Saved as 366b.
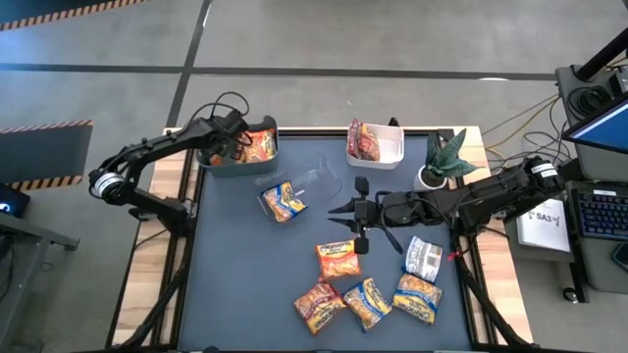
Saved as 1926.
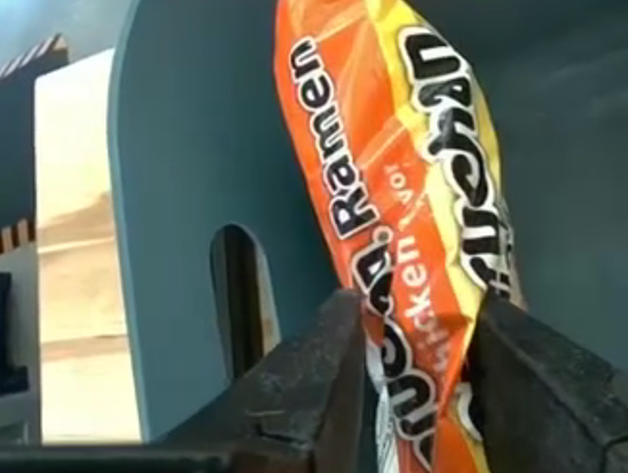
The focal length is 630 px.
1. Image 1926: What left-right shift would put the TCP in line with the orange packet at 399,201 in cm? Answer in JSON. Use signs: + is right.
{"right_cm": -0.3}
